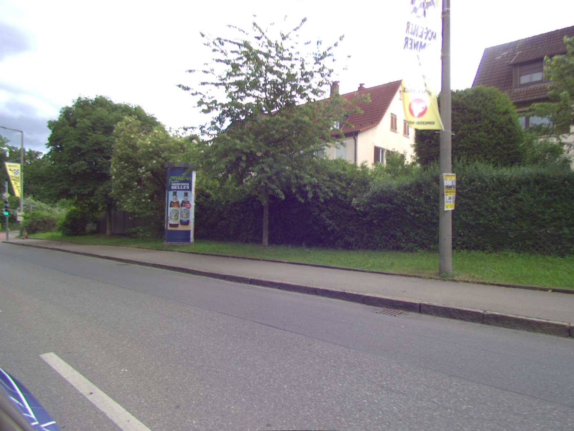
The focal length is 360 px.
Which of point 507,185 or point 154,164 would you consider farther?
point 154,164

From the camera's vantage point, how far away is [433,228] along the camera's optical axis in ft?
38.9

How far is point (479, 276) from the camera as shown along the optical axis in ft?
26.3

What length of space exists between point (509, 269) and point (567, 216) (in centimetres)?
278

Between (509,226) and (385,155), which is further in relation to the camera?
(385,155)

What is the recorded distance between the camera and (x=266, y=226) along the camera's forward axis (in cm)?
1459

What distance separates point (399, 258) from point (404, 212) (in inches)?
77.4

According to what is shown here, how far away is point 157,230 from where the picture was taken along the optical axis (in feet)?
71.9

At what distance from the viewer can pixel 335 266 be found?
34.3ft

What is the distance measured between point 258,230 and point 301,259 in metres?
6.23

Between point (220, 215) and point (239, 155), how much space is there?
812cm

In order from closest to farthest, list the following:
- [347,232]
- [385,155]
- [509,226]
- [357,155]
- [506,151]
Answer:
[509,226] → [506,151] → [347,232] → [385,155] → [357,155]

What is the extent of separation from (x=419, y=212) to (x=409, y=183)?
1.06m

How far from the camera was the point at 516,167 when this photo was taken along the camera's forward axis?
1197 cm

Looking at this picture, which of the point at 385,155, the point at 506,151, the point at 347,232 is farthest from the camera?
the point at 385,155

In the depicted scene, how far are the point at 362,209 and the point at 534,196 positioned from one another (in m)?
5.37

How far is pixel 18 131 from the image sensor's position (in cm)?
3889

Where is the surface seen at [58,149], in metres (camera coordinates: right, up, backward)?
(-16.16, 4.49, -26.06)

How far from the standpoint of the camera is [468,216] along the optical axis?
1114 cm

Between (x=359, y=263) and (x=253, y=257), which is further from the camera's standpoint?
(x=253, y=257)

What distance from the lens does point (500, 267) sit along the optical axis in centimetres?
848

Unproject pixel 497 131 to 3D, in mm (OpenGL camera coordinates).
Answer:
(7184, 2767, -11909)

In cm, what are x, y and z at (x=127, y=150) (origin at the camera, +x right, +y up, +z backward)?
(-832, 329, -1911)
